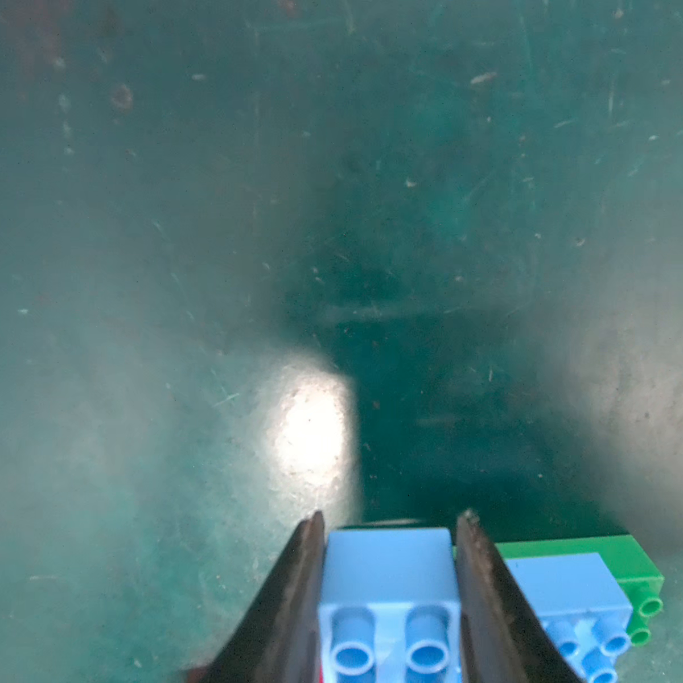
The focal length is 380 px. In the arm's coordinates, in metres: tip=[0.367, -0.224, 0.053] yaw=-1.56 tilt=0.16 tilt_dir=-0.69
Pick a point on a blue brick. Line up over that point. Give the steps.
Blue brick: pixel (387, 568)
Spot straight below the gripper: (394, 548)
Gap right in the picture ≈ -0.002 m
Gap up in the picture ≈ 0.002 m
Picture right, in the arm's axes = (cos(yaw), sin(yaw)) = (cos(-1.56), sin(-1.56)) = (0.011, -1.000)
Picture up, in the arm's axes = (-sin(yaw), cos(yaw)) = (1.000, 0.011)
Move = gap right · picture right + gap up · picture up = -0.002 · (0.011, -1.000) + 0.002 · (1.000, 0.011) = (0.002, 0.002) m
Target = tip + move = (0.367, -0.224) + (0.002, 0.002) = (0.369, -0.222) m
Distance to move = √(0.002² + 0.002²) = 0.003 m
Lined up to begin with (within 0.02 m)? 0.003 < 0.02, so yes
